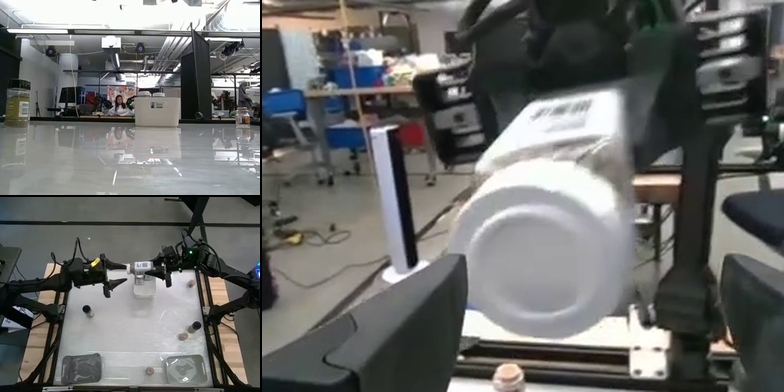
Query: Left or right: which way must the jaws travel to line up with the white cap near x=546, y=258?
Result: Left
